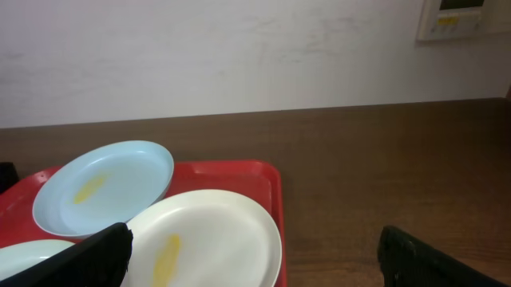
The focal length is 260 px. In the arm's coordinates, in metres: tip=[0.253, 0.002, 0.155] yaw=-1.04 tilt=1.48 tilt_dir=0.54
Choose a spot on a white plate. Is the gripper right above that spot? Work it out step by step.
White plate: at (207, 234)
Spot straight below the gripper: below the image
Gap right in the image: about -0.067 m
Gap up in the image: about 0.146 m
Image right, in the arm's axes = (cos(yaw), sin(yaw)) = (cos(-1.04), sin(-1.04)) = (0.506, -0.862)
Image up, in the arm's axes = (-sin(yaw), cos(yaw)) = (0.862, 0.506)
Move = gap right * image right + gap up * image up = -0.067 * (0.506, -0.862) + 0.146 * (0.862, 0.506) = (0.092, 0.132) m
Target = tip + move = (0.253, 0.002) + (0.092, 0.132) = (0.345, 0.134) m
Distance to move = sqrt(0.092^2 + 0.132^2) = 0.161 m
Lined up (within 0.02 m)? 0.161 >= 0.02, so no
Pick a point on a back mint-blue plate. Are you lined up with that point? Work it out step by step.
Back mint-blue plate: at (108, 187)
Spot straight below the gripper: below the image
Gap right in the image: about -0.232 m
Gap up in the image: about 0.236 m
Image right, in the arm's axes = (cos(yaw), sin(yaw)) = (cos(-1.04), sin(-1.04)) = (0.506, -0.862)
Image up, in the arm's axes = (-sin(yaw), cos(yaw)) = (0.862, 0.506)
Move = gap right * image right + gap up * image up = -0.232 * (0.506, -0.862) + 0.236 * (0.862, 0.506) = (0.086, 0.319) m
Target = tip + move = (0.253, 0.002) + (0.086, 0.319) = (0.339, 0.321) m
Distance to move = sqrt(0.086^2 + 0.319^2) = 0.330 m
Lined up (within 0.02 m)? 0.330 >= 0.02, so no
